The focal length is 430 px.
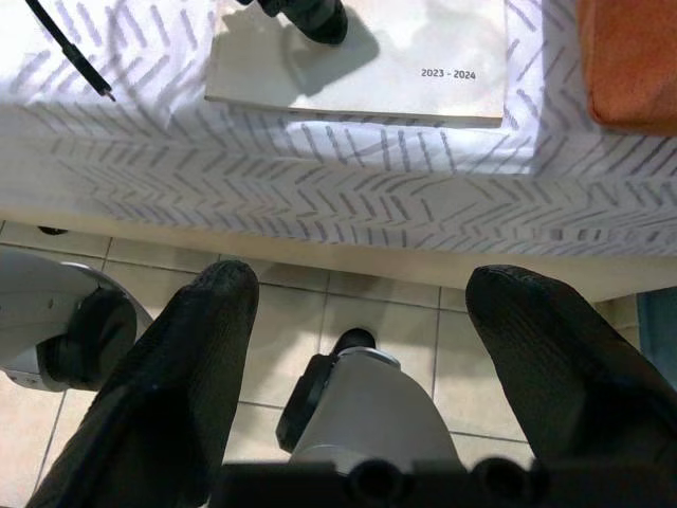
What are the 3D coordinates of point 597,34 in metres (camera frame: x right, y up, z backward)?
(0.153, 0.128, -0.252)

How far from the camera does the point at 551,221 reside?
37.2 cm

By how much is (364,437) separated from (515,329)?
0.471 feet

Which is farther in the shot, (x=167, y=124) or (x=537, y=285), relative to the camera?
(x=167, y=124)

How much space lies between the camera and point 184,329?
6.8cm

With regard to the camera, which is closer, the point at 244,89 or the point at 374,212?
the point at 244,89

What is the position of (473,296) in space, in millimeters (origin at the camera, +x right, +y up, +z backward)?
(33, -12, -104)

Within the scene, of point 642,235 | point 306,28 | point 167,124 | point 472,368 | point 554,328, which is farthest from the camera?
point 472,368

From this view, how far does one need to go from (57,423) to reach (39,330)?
49.4cm

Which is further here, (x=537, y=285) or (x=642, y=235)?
(x=642, y=235)

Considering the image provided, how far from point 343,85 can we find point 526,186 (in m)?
0.157

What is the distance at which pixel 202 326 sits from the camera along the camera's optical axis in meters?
0.070

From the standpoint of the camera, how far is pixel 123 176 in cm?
40.8

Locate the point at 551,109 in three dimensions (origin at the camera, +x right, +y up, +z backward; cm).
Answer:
(13.9, 9.2, -27.8)

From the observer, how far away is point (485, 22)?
28.1 cm

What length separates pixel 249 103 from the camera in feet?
0.945

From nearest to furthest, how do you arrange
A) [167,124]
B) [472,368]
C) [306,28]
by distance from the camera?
[306,28] < [167,124] < [472,368]

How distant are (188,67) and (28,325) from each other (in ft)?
0.663

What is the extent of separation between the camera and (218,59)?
0.930ft

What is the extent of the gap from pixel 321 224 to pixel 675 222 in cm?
31.5

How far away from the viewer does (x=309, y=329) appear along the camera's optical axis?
27.02 inches

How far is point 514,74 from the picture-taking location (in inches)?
10.89

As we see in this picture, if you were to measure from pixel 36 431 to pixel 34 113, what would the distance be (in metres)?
0.564
